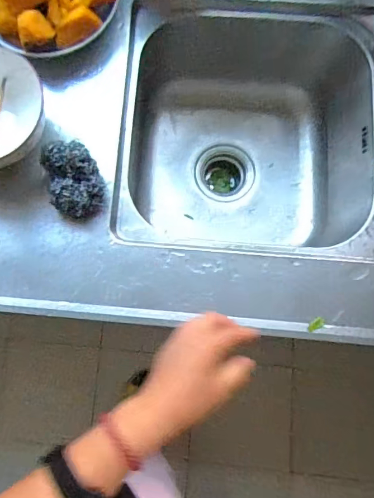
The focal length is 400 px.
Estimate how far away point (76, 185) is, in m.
0.48
